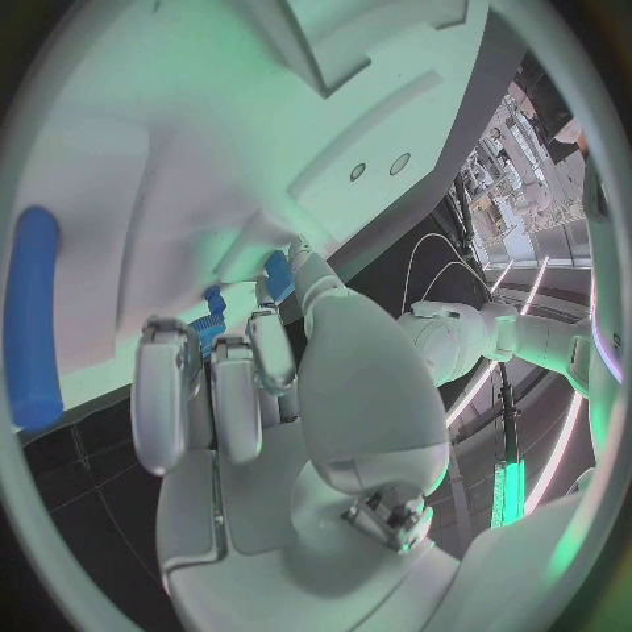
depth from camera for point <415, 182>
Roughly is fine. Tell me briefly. From the lens, point <415, 182> is about 0.18 m away.
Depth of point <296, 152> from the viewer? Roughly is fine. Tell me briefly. Point <296, 152> is at a depth of 0.07 m.
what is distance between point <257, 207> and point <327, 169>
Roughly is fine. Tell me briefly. The 3D distance between point <257, 207> and point <327, 169> comes to 0.04 m.
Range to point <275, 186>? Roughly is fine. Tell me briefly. The z-distance from the camera to point <275, 186> is 0.08 m.
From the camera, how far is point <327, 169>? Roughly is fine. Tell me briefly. The range from the camera to point <327, 169> is 0.08 m.
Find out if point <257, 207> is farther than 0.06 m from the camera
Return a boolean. true
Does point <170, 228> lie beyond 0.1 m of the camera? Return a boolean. false
